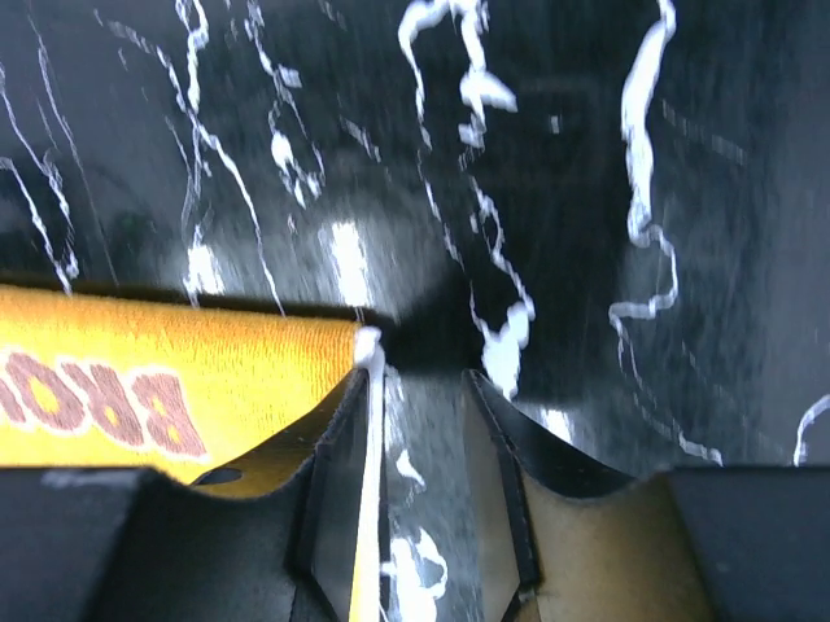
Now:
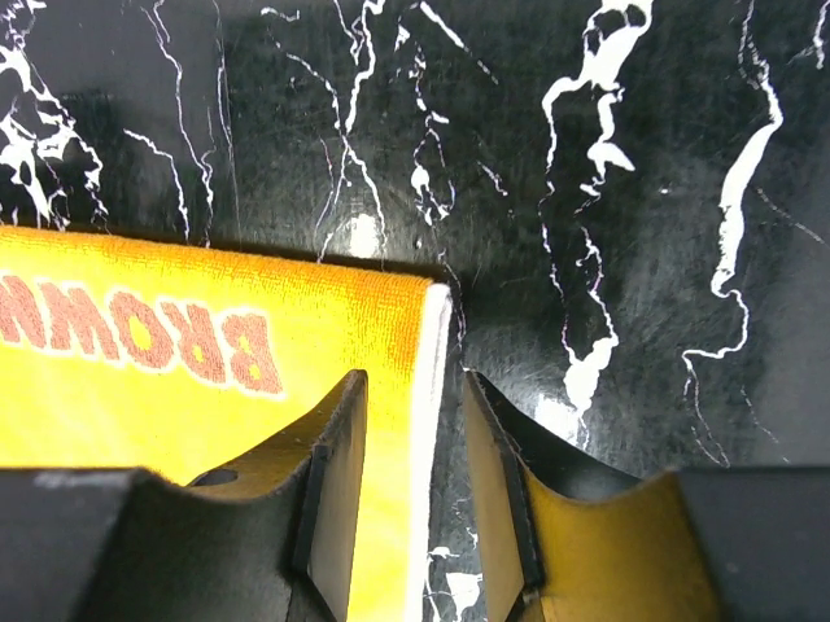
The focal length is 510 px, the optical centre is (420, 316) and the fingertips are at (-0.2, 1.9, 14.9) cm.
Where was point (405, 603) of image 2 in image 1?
out of view
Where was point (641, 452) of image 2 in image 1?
[582, 433]
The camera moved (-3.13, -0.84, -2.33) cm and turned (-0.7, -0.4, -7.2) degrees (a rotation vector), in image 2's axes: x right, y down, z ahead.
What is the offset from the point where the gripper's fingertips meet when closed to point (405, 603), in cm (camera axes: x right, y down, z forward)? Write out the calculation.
Match in image 1: out of view, so can't triangulate
Depth ~ 20.7 cm
Right of the camera ~ -0.6 cm
Down from the camera ~ 11.8 cm
From the fingertips = (right, down, depth) - fingertips = (-0.6, 11.8, 20.7) - (-0.2, 1.9, 14.9) = (-0.4, 9.9, 5.8) cm
Would closing now pinch that exact spot? no
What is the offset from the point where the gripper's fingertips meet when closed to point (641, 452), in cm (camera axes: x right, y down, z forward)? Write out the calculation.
Match in image 1: (582, 433)
Lens distortion: small
With the camera's turn undone = (582, 433) rotated by (0.7, 0.4, 7.2) degrees = (570, 446)
Parallax in x = 570 - 641 = -71 px
Pixels from centre = 570 - 420 = 150 px
Depth = (focal length * move right - pixels from centre * move ahead) / parallax = (510 * (-3.13) - 150 * (-2.33)) / (-71) = (-1596.3 - (-349.5)) / (-71) = -1246.8 / (-71) = 17.6 cm
Right of the camera = (x - centre x) * depth / focal length = (641 - 420) * 17.6 / 510 = 7.6 cm
Down from the camera = (y - centre y) * depth / focal length = (452 - 316) * 17.6 / 510 = 4.7 cm
From the fingertips = (right, down, depth) - fingertips = (7.6, 4.7, 17.6) - (-0.2, 1.9, 14.9) = (7.8, 2.8, 2.7) cm
Would closing now pinch that exact spot? no
